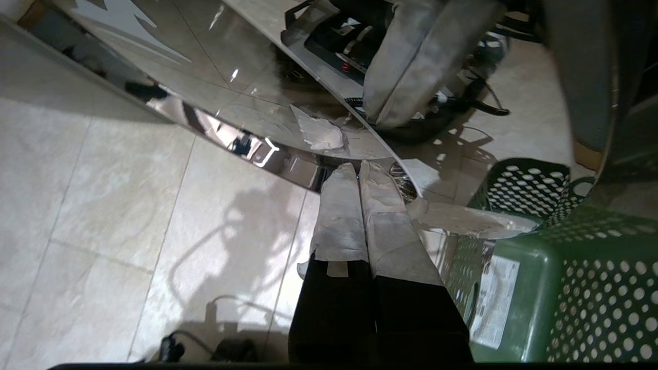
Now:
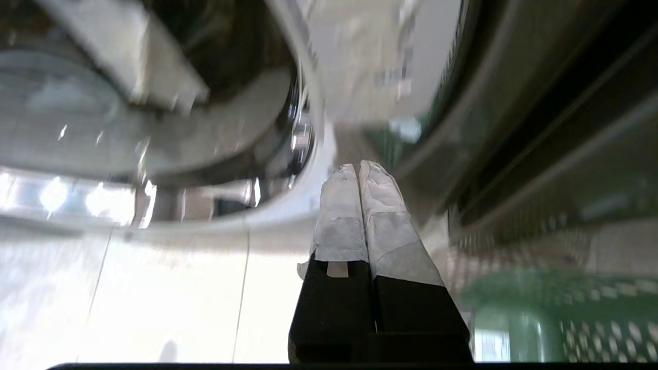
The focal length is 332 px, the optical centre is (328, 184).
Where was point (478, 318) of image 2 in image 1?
[498, 247]
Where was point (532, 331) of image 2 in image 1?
[540, 264]
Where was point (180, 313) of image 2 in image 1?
[252, 201]
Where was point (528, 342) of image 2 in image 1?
[534, 272]
